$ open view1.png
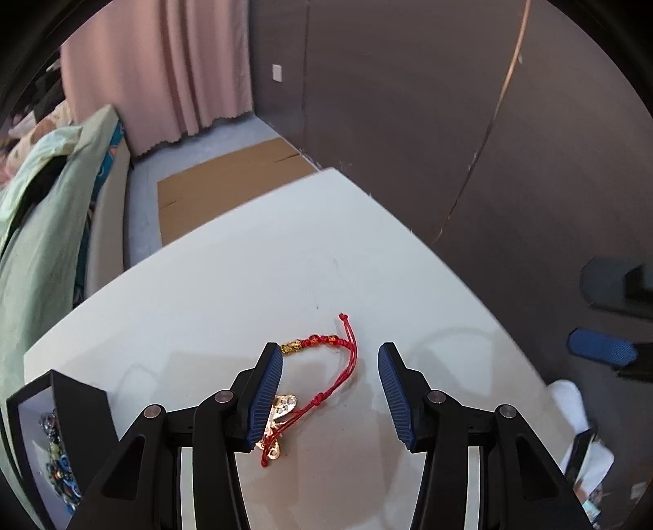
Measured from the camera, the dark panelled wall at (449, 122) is 16 in away.
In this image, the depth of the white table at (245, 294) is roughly 7 in.
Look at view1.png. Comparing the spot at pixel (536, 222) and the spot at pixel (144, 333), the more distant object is the spot at pixel (536, 222).
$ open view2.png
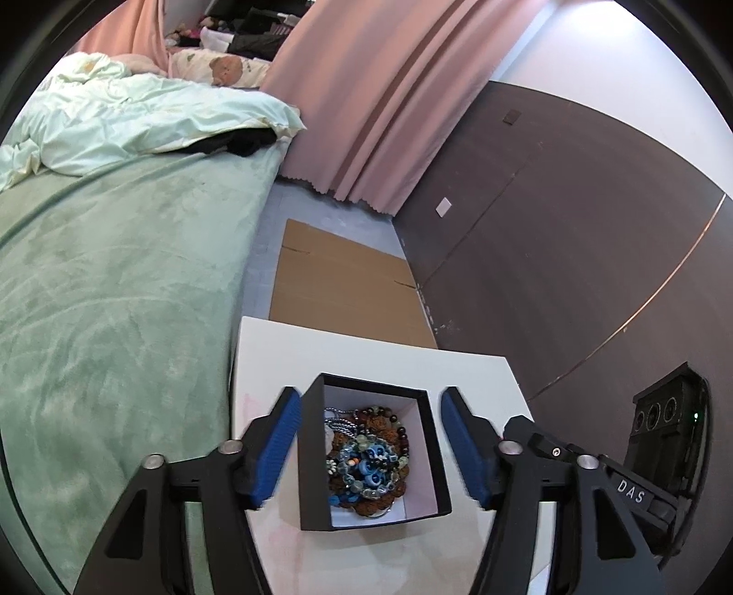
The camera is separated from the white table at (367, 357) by 13 in.
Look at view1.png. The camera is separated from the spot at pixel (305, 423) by 5 in.
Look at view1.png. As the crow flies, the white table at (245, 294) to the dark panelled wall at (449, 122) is 20 in.
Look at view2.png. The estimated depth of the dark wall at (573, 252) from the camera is 27 in.
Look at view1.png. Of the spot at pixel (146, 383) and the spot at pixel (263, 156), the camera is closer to the spot at pixel (146, 383).
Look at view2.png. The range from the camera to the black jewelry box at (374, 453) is 8 in.
